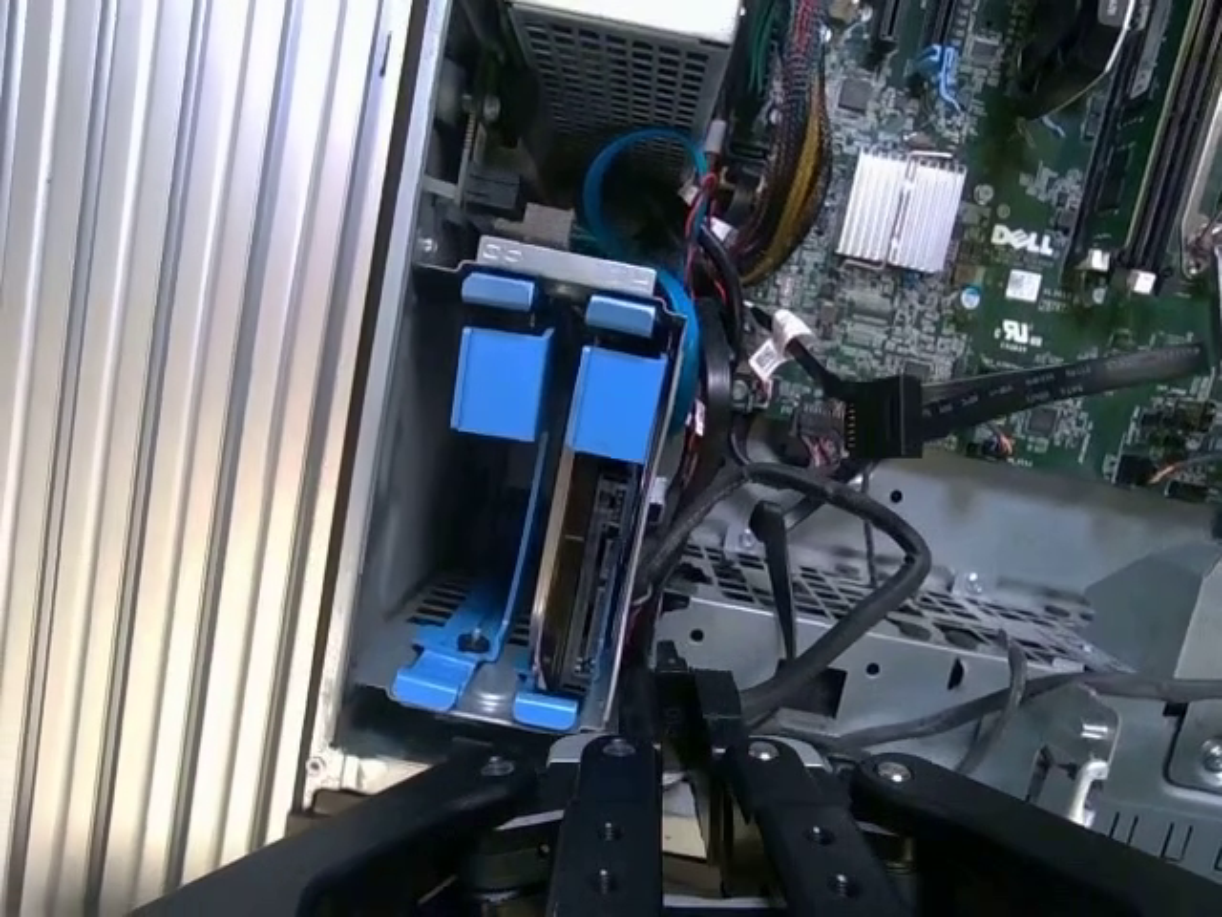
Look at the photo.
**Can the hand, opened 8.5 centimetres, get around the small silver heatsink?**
Yes

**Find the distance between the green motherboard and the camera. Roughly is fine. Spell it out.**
Thirty-one centimetres

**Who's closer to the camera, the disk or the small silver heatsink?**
The disk

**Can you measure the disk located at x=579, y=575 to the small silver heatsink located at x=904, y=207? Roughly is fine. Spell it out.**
Twenty-one centimetres

